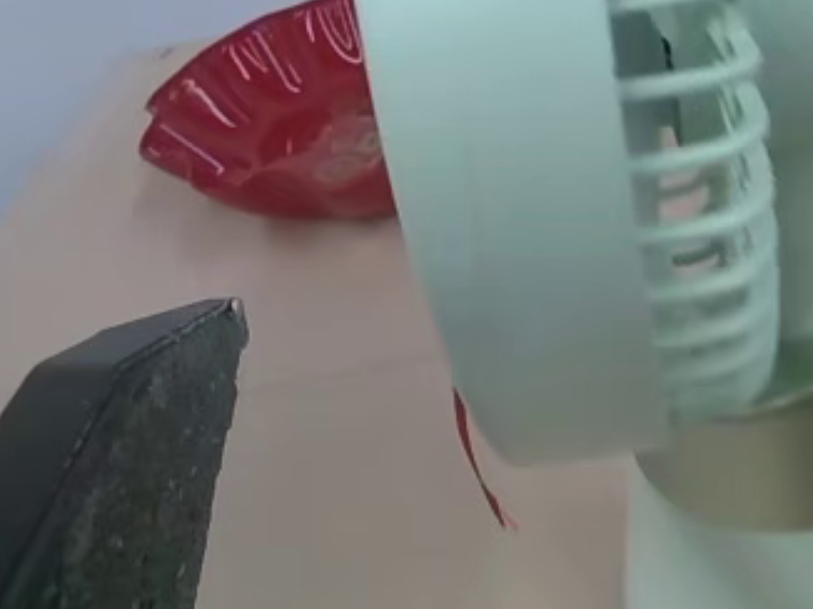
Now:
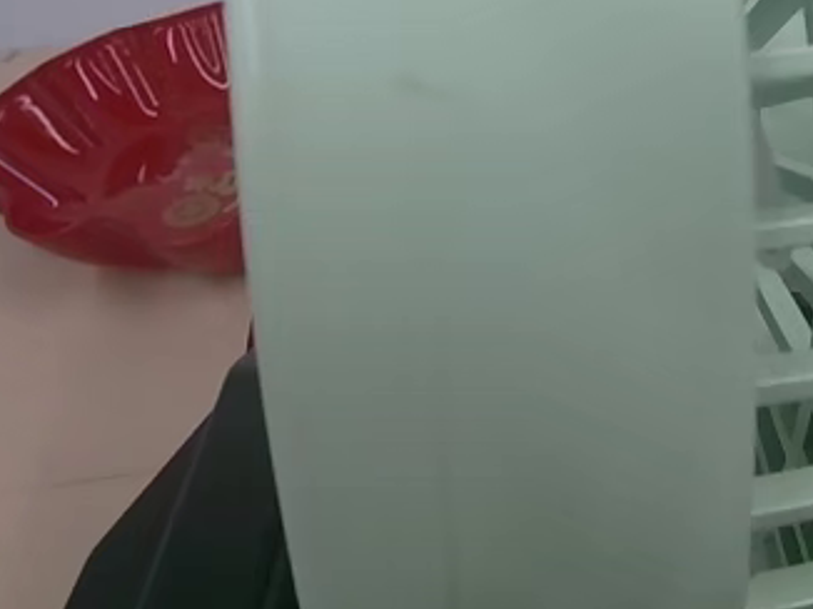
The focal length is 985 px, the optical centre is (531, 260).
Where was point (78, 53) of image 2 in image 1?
[230, 40]
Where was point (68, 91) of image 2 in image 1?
[225, 73]
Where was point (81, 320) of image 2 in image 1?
[254, 264]
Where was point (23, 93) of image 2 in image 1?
[188, 77]
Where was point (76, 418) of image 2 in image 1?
[258, 340]
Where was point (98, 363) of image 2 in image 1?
[272, 296]
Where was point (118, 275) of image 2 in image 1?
[281, 226]
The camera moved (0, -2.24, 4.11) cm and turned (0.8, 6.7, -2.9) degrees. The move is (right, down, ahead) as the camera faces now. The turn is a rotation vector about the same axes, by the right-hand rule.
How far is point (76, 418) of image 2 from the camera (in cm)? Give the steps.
In image 1: (258, 340)
Lens distortion: small
With the camera's turn undone = (258, 340) rotated by (-0.8, -6.7, 2.9) degrees = (125, 340)
Shift in y = 340 − 418 = -78 px
Pixels from centre = 340 − 260 = 80 px
Depth = (focal length × move down − pixels from centre × move ahead) / shift = (985 × (-2.24) − 80 × 4.11) / (-78) = (-2206.4 − 328.8) / (-78) = -2535.2 / (-78) = 32.5 cm
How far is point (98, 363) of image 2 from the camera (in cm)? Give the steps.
In image 1: (272, 296)
Lens distortion: small
With the camera's turn undone = (272, 296) rotated by (-0.8, -6.7, 2.9) degrees = (142, 295)
Shift in y = 295 − 363 = -68 px
Pixels from centre = 295 − 260 = 35 px
Depth = (focal length × move down − pixels from centre × move ahead) / shift = (985 × (-2.24) − 35 × 4.11) / (-68) = (-2206.4 − 143.85) / (-68) = -2350.25 / (-68) = 34.6 cm
